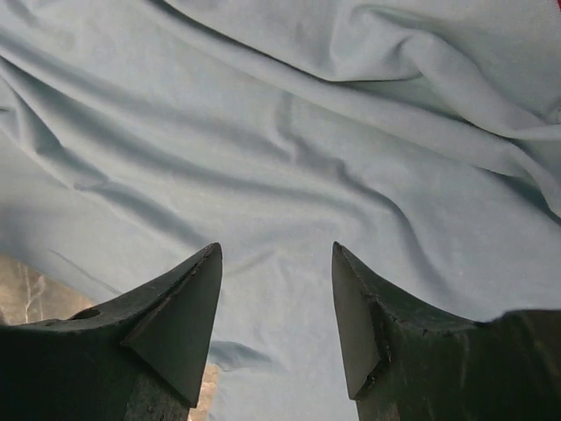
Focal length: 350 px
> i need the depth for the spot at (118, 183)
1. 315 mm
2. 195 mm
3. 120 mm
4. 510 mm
1
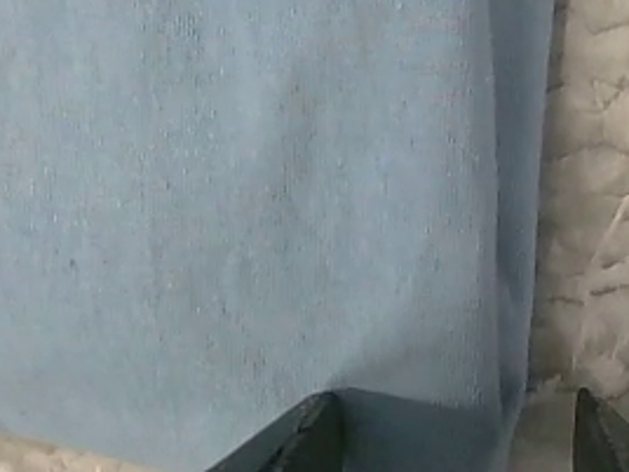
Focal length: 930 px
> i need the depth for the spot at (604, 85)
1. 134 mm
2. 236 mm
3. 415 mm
1
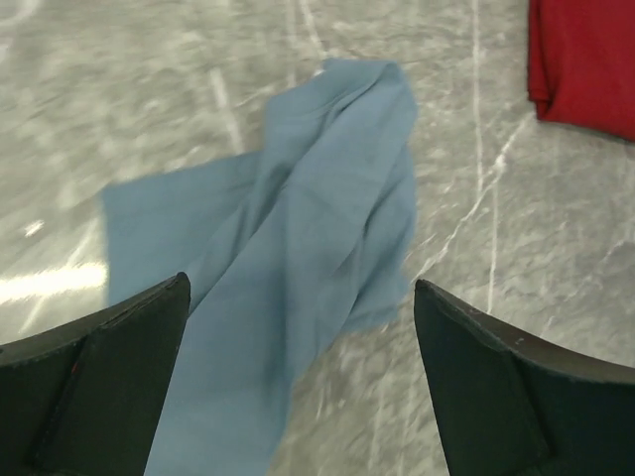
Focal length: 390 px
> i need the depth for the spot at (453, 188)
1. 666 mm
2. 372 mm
2
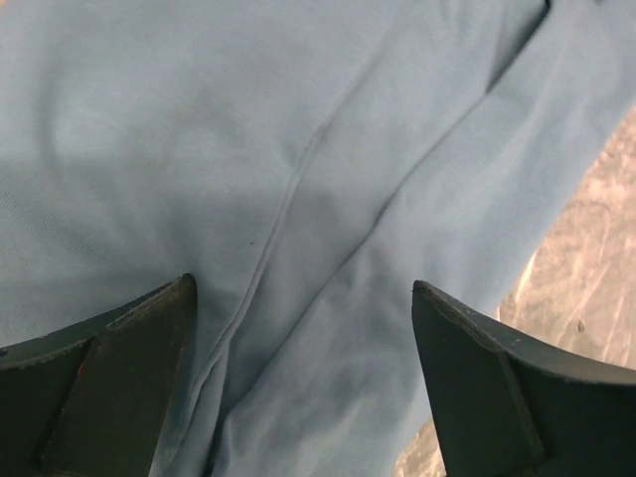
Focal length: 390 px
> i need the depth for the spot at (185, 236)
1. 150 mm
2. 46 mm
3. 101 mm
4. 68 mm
1
